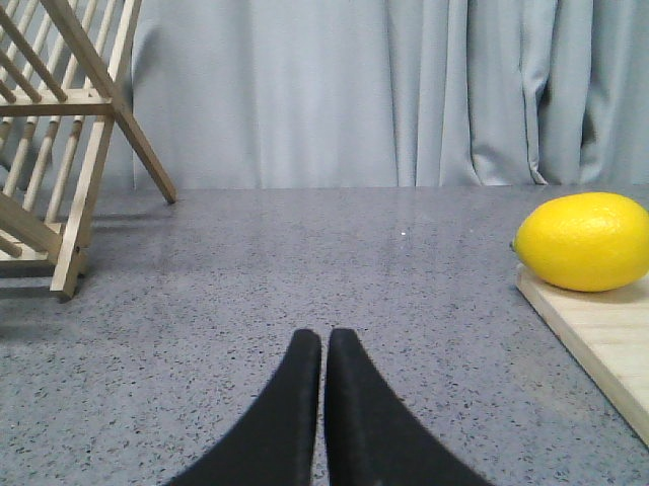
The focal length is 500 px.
depth reading for the spot at pixel (399, 256) - 46 cm
the spot at pixel (621, 19) distance from viewpoint - 63 cm
the spot at pixel (560, 404) → the spot at pixel (368, 359) length - 21 cm
direct distance the spot at pixel (156, 105)–the spot at pixel (621, 19) - 61 cm
the spot at pixel (368, 359) camera range - 10 cm
